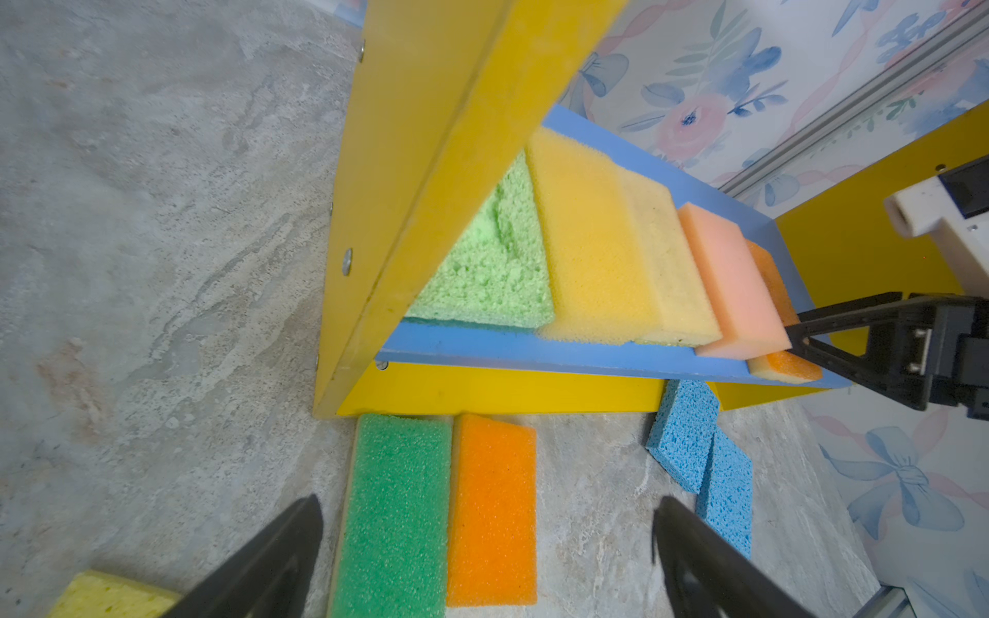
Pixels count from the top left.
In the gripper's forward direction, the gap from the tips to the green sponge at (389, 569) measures 6.4 centimeters.
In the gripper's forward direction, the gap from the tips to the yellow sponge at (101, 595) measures 2.8 centimeters.
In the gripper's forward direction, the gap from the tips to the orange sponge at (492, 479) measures 12.3 centimeters.
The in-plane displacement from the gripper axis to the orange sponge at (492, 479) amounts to 0.7 centimeters right and 13.4 centimeters down.
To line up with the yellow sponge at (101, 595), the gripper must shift left.
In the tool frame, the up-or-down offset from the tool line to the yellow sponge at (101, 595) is 8.8 centimeters down.
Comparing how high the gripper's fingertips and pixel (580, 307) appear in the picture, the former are lower.
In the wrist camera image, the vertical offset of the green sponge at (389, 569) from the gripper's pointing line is 13.5 centimeters down.
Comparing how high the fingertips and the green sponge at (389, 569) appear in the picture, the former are higher.
